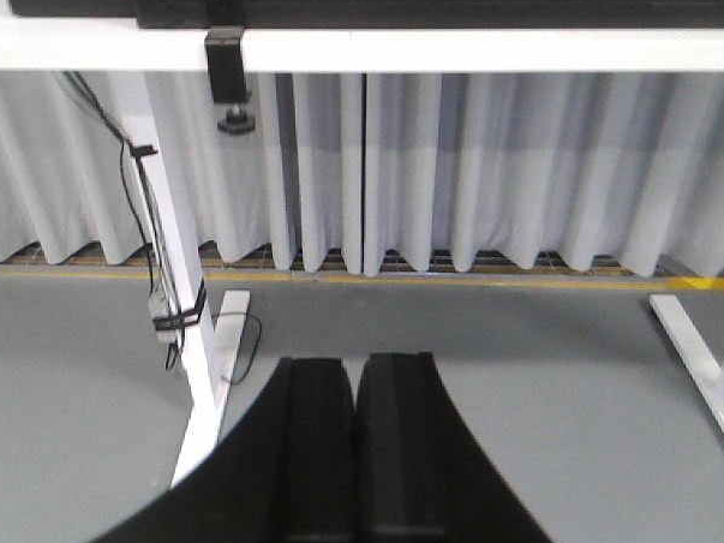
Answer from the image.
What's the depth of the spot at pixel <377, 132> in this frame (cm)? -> 129.7 centimeters
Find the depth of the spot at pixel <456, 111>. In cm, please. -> 130.6 centimeters
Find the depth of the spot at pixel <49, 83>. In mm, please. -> 1282 millimeters
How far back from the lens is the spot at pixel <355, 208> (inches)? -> 56.2 inches
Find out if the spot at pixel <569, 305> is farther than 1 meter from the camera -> yes
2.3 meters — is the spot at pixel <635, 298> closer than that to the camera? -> yes
